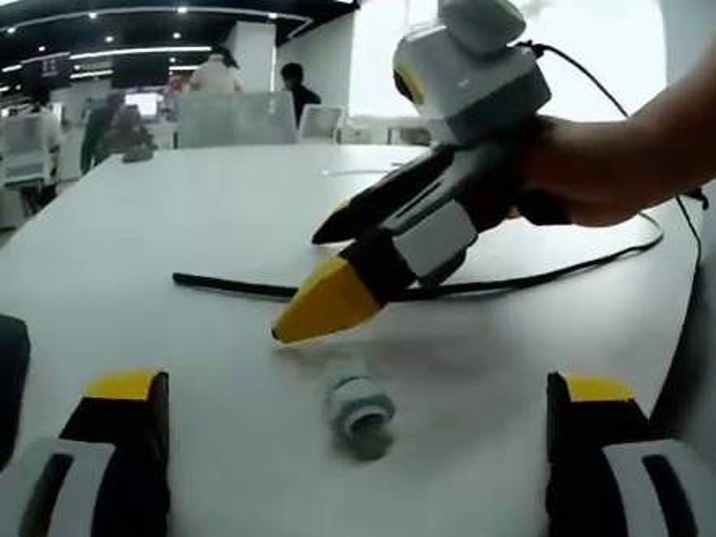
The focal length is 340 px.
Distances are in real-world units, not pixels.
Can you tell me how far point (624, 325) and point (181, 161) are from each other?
2.830 ft

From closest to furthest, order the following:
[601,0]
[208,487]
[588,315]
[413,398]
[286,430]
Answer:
[208,487], [286,430], [413,398], [588,315], [601,0]

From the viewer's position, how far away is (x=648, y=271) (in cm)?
26.6

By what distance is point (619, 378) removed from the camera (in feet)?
0.454

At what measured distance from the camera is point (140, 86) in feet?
8.099

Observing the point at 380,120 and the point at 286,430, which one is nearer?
the point at 286,430

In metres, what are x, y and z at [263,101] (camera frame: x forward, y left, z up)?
(1.134, 0.353, 0.612)

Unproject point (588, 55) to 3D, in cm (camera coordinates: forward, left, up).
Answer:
(183.1, -181.3, 156.9)

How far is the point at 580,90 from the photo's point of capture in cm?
201.2

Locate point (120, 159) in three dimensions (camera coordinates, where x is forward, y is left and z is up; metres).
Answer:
(0.750, 0.657, 0.277)

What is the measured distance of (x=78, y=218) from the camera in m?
0.308

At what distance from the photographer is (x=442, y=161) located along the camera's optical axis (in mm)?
198

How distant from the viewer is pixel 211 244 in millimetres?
278

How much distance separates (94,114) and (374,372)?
9.193 feet

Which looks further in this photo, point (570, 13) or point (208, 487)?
point (570, 13)

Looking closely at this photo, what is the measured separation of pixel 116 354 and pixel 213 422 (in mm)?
69

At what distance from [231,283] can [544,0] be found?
331.1 cm

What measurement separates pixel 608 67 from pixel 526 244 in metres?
2.626

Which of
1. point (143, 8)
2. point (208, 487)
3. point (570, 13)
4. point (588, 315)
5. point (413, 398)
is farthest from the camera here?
point (143, 8)

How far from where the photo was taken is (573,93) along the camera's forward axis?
2.068 metres

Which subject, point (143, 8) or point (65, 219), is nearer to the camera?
point (65, 219)

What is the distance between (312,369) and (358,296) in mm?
41

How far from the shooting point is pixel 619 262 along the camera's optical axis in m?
0.289
